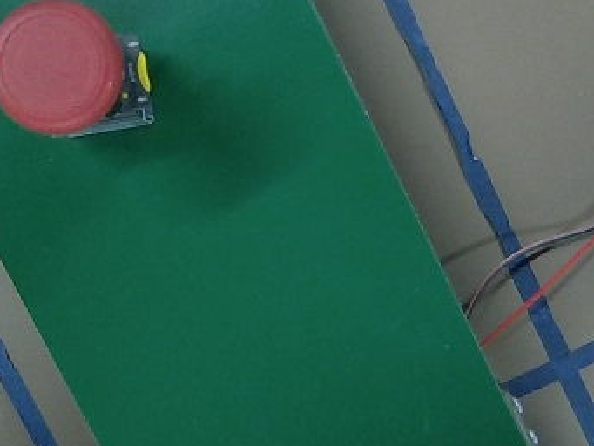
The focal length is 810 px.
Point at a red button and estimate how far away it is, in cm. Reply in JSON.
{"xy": [54, 60], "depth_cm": 22.1}
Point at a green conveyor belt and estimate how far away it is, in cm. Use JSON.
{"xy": [223, 269], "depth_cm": 30.7}
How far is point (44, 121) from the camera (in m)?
0.224
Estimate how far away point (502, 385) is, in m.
0.380
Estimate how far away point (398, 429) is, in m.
0.313
